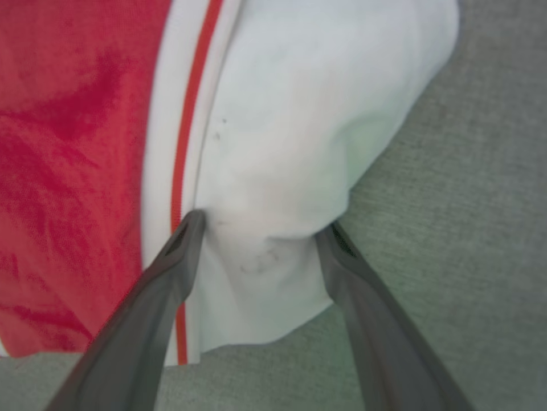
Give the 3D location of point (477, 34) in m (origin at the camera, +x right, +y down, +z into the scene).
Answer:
(0.059, -0.050, 0.081)

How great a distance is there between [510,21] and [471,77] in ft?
0.060

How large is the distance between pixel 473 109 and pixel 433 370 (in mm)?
71

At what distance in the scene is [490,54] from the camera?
3.21 inches

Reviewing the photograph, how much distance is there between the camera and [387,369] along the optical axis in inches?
2.40

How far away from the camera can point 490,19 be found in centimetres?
8.0

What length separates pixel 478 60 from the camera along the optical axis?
82 millimetres

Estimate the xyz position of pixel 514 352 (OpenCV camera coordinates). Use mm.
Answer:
(82, 50, 96)

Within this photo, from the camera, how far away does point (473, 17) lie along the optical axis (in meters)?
0.081

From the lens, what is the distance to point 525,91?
8.2 centimetres

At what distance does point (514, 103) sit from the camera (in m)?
0.082

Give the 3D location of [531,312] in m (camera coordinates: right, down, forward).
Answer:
(0.085, 0.035, 0.093)

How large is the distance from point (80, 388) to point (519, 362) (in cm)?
13.1

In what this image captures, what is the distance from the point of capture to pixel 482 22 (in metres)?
0.080

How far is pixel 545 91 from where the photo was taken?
0.081 meters
